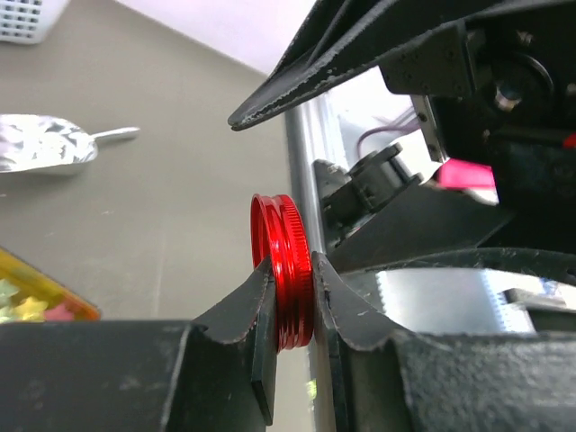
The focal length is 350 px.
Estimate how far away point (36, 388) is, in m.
0.031
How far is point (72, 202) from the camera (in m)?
0.343
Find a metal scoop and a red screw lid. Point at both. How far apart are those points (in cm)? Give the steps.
Metal scoop: at (45, 144), depth ≈ 31.1 cm
Red screw lid: at (276, 229), depth ≈ 12.0 cm
Difference in the image plane ≈ 22.7 cm
Depth difference = 31.1 - 12.0 = 19.1 cm
Straight-line distance = √(difference in the image plane² + depth difference²) = √(22.7² + 19.1²) = 29.7 cm
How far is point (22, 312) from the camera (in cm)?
27.5
